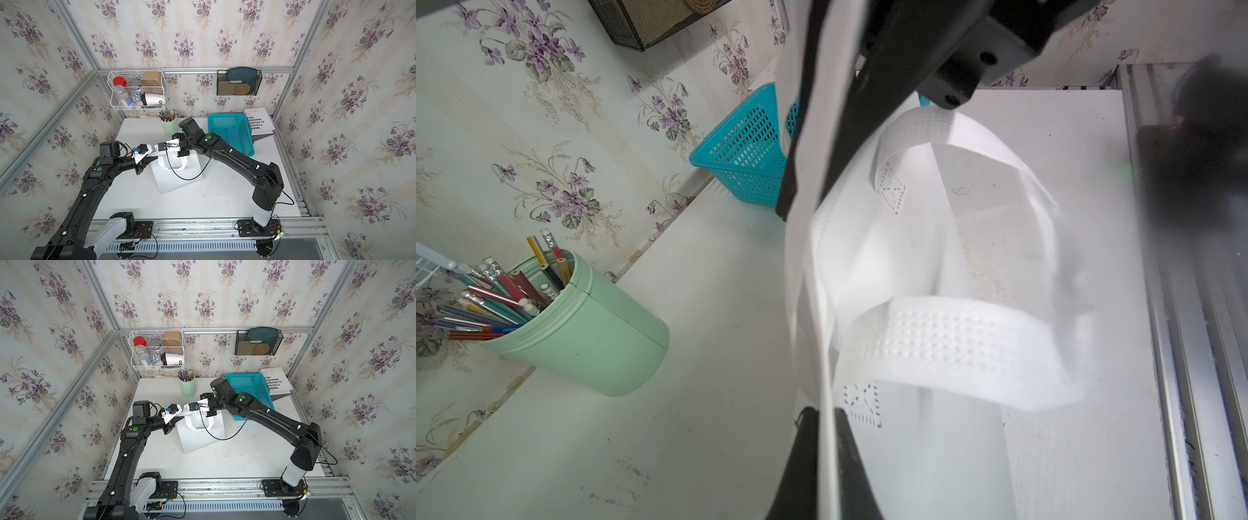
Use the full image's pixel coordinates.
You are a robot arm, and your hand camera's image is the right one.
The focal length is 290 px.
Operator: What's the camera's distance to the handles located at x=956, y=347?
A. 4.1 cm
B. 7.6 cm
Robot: B
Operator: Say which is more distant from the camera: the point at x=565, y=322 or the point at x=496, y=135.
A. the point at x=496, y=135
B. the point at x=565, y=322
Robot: A
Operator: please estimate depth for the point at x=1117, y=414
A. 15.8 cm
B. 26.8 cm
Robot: B
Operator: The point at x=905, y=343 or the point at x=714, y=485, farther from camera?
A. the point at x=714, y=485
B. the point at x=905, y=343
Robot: A
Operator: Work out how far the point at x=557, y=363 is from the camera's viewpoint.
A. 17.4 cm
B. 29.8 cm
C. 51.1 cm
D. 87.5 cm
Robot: B
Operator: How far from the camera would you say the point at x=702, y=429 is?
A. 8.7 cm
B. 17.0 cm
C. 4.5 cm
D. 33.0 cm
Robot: D
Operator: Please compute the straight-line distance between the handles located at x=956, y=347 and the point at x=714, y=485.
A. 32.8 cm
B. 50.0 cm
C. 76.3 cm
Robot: A
